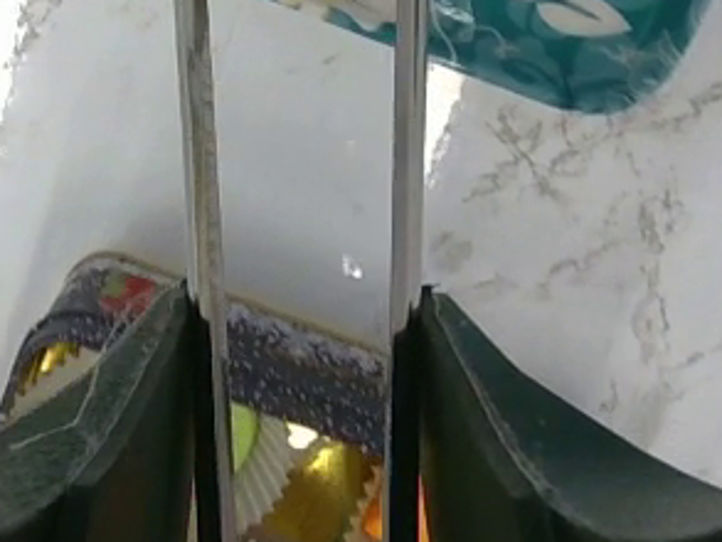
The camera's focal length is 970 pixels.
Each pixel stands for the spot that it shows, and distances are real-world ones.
Report the point-to-point distance between point column 299, row 395 and point column 619, row 346.
4.2 inches
What's farther from the viewpoint: point column 296, row 282 or point column 439, row 343?
point column 296, row 282
Hey, which is nearer the camera, point column 299, row 395 or point column 572, row 284?
point column 299, row 395
Please verify whether the lens is less than 20 inches from point column 134, row 220. Return a boolean.
true
Measure the straight-line distance from point column 296, row 282 to point column 134, row 220.
2.0 inches
Estimate the distance between the camera and point column 619, row 346.
11.9 inches
